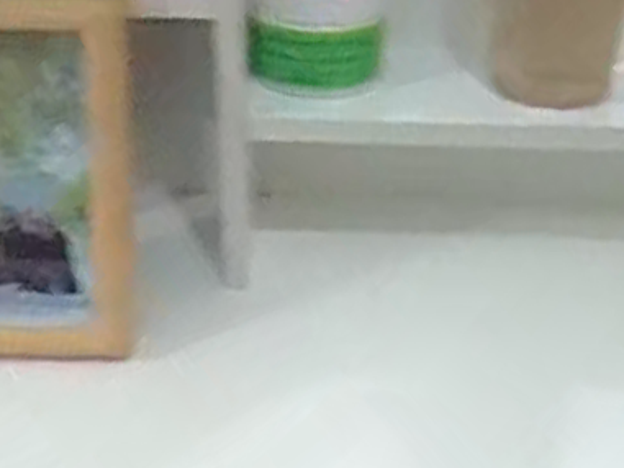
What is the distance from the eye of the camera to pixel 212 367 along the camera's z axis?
58.4 centimetres

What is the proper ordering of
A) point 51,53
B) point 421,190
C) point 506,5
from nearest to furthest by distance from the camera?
1. point 51,53
2. point 506,5
3. point 421,190

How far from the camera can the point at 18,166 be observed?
51.7 cm

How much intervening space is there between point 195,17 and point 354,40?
0.273 ft

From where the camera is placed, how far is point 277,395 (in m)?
0.587

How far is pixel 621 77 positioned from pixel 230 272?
0.785 ft

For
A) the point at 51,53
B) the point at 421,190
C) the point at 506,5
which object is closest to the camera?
the point at 51,53

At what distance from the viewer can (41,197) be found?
522 mm

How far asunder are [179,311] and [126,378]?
48 millimetres

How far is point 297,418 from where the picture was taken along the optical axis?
587 mm

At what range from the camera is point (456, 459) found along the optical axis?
57.8 cm

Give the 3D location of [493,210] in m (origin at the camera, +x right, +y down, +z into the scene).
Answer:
(0.110, -0.014, 0.637)

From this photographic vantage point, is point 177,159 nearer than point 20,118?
No

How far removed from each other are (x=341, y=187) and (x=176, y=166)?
107 millimetres

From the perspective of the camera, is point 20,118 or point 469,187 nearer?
point 20,118

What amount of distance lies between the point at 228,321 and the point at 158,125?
0.147m

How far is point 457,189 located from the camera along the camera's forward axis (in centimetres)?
63.2

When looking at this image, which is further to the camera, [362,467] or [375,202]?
[375,202]

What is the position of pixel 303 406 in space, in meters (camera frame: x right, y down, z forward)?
(-0.004, 0.095, 0.587)

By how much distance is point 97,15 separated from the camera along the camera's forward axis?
47.9 cm

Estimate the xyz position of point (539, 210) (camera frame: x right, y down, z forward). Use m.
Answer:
(0.135, -0.014, 0.627)

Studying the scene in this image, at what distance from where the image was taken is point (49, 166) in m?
0.517

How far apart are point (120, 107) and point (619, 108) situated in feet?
0.842
